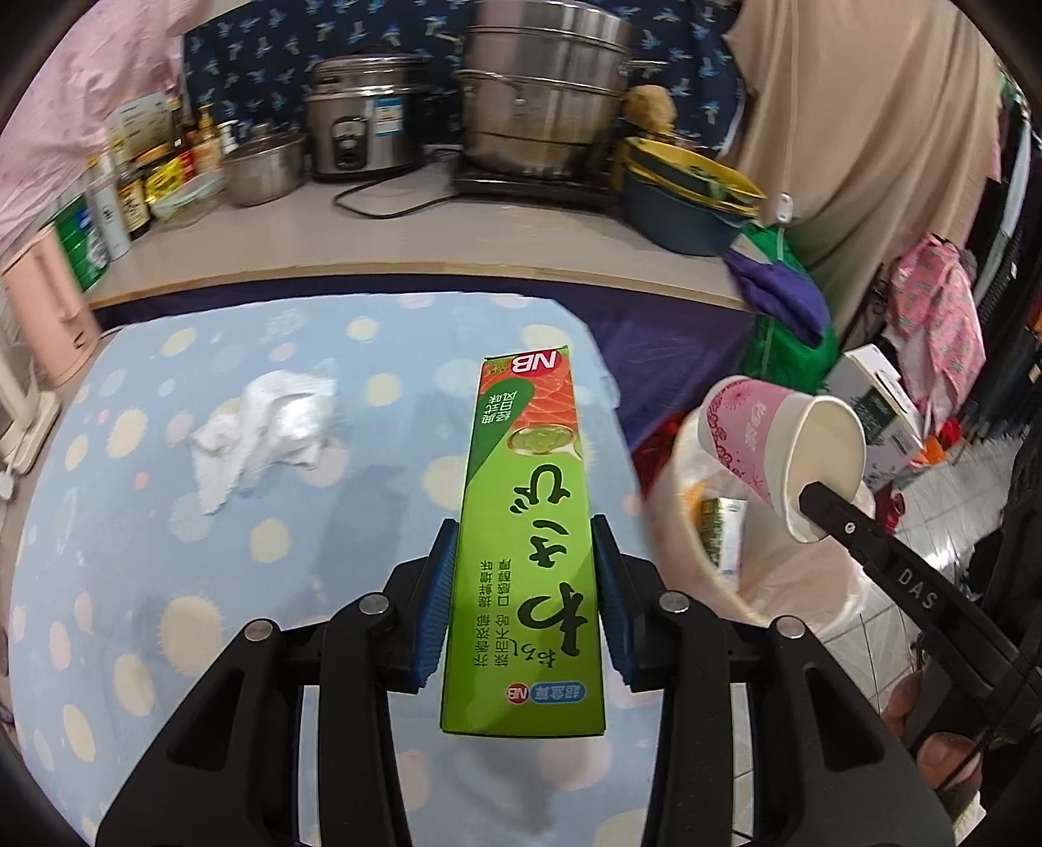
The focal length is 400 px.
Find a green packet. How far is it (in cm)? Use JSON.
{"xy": [522, 657], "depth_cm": 8.7}
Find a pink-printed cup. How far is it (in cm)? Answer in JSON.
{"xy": [779, 439], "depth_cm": 13.7}
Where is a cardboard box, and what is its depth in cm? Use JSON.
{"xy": [863, 378], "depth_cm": 59.5}
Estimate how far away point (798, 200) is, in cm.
68.8
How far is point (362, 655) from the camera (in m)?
0.061
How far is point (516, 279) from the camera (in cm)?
46.4
